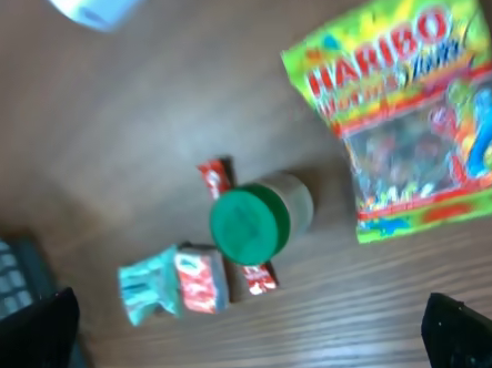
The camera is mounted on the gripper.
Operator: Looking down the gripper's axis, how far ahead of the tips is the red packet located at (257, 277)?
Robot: 23.7 cm
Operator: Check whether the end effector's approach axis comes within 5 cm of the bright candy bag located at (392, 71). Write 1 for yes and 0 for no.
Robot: 0
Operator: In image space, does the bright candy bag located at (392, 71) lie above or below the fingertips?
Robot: above
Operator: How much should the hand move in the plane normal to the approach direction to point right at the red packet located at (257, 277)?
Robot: 0.6 cm to the right, then 18.9 cm down
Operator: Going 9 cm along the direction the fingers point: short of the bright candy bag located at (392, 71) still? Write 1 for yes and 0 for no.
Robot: 1
